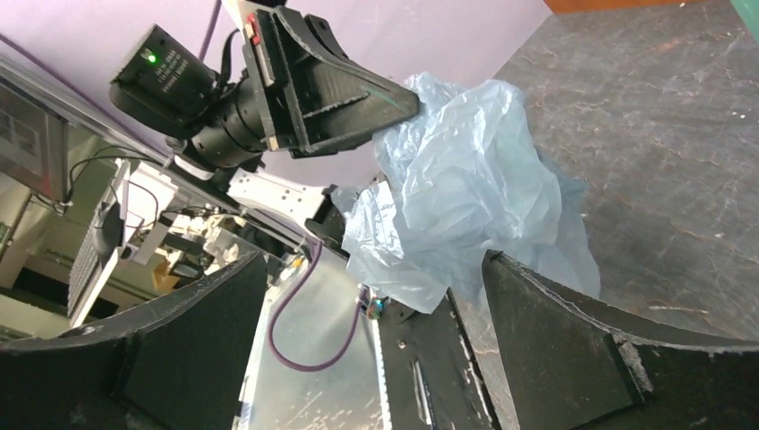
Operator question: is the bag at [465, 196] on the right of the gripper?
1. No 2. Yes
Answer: 2
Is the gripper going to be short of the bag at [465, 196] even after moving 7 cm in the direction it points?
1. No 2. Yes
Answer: 1
